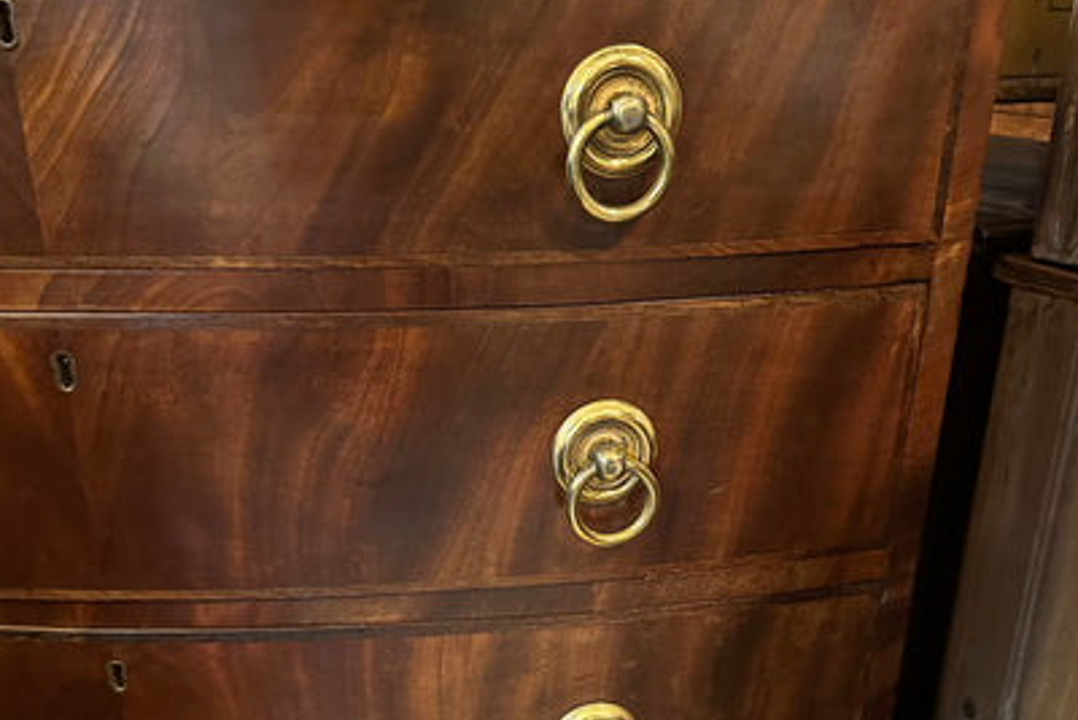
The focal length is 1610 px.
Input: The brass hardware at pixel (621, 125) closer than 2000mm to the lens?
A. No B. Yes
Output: B
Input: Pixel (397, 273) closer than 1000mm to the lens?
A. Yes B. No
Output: A
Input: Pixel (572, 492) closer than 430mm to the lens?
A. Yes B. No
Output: B
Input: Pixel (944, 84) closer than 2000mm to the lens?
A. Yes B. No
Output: A
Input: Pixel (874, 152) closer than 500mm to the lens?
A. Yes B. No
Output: B
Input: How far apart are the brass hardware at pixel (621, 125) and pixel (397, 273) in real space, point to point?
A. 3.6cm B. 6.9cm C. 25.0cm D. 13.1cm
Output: D
